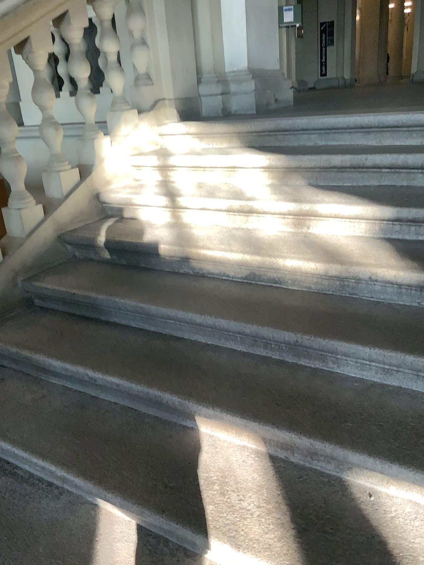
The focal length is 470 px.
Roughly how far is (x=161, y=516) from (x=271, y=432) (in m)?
0.39

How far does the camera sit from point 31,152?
90.7 inches

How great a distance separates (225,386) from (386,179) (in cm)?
121

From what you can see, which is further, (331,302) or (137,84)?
(137,84)

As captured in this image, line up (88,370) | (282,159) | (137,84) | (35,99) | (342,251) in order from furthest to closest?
(137,84), (282,159), (35,99), (342,251), (88,370)

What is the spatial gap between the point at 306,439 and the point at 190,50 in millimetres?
2647

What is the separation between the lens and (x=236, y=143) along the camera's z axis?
2717 mm

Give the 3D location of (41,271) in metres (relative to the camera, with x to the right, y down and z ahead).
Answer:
(-0.83, -0.02, 2.32)

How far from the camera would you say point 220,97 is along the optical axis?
3.24 meters

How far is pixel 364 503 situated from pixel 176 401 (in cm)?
63

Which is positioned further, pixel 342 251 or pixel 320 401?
pixel 342 251

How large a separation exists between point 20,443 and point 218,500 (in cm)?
74

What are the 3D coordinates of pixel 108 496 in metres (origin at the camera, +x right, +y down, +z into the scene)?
(-0.30, 0.64, 1.38)

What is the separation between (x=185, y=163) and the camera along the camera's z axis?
2.69 metres

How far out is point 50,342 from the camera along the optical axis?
6.38ft

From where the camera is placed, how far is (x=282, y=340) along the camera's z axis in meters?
1.62

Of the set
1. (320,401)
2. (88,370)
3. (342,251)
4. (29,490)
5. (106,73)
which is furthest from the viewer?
(106,73)

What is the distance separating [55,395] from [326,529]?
44.2 inches

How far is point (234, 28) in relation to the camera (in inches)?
126

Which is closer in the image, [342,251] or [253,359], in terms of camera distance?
[253,359]

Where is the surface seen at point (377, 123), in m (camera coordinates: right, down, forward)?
(0.84, -0.77, 2.38)

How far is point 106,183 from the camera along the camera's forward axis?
8.98 ft

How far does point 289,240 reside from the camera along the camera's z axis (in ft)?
6.64
